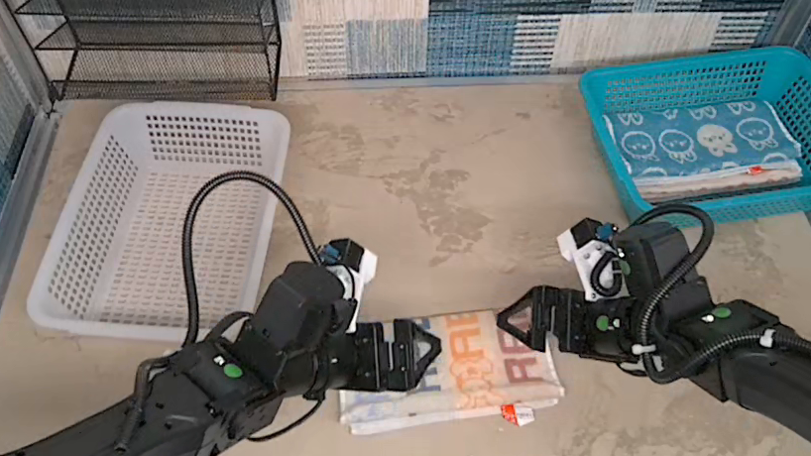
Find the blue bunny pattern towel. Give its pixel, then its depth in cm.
(714, 145), 109.9 cm
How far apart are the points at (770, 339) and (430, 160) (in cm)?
60.6
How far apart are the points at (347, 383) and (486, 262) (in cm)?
34.9
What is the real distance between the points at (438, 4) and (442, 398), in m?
0.590
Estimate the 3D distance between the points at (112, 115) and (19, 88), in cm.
25.1
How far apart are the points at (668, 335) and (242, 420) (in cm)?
37.3
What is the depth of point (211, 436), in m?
0.574
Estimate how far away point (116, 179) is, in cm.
104.7
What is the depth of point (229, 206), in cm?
106.7
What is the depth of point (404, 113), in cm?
119.0
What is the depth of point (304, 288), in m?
0.638
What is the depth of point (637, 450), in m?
0.862
